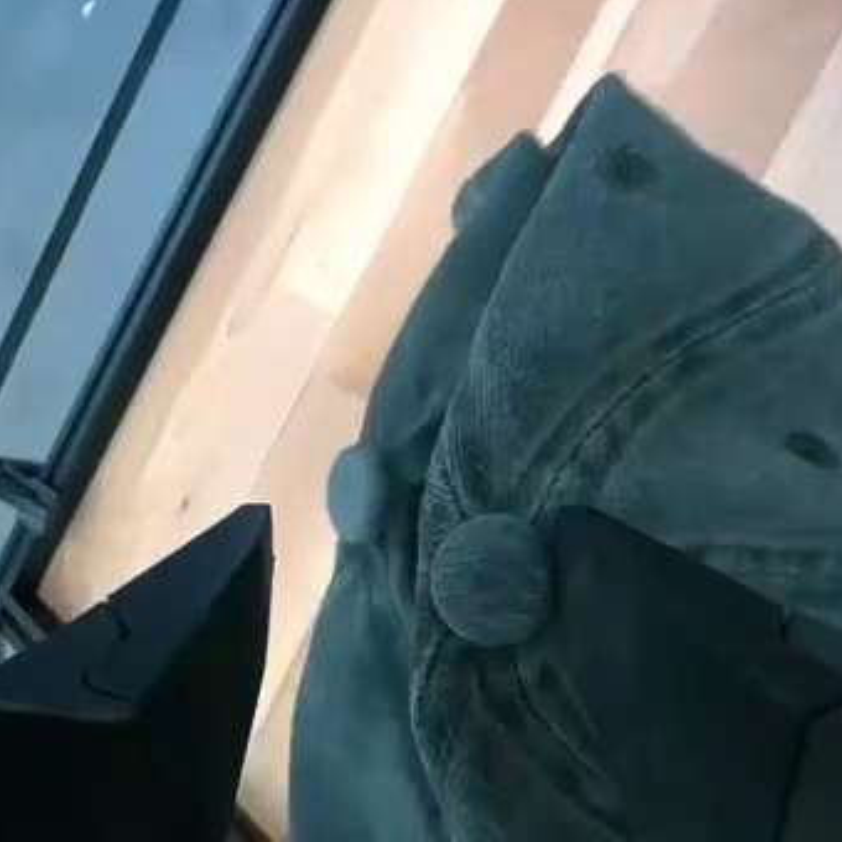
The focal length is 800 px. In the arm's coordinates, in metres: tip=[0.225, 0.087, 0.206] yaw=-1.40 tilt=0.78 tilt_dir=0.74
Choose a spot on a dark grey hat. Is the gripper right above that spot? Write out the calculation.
Dark grey hat: at (682, 397)
Spot straight below the gripper: (632, 607)
Error right in the picture ≈ 0.037 m
Error up in the picture ≈ 0.022 m
Picture right, in the arm's axes = (cos(yaw), sin(yaw)) = (cos(-1.40), sin(-1.40)) = (0.170, -0.985)
Picture up, in the arm's axes = (-sin(yaw), cos(yaw)) = (0.985, 0.170)
Move = error right × picture right + error up × picture up = 0.037 × (0.170, -0.985) + 0.022 × (0.985, 0.170) = (0.028, -0.033) m
New position = tip + move = (0.225, 0.087) + (0.028, -0.033) = (0.253, 0.054) m
Length of the move = √(0.028² + (-0.033)²) = 0.043 m
Lined up (within 0.02 m)? 0.043 ≥ 0.02, so no
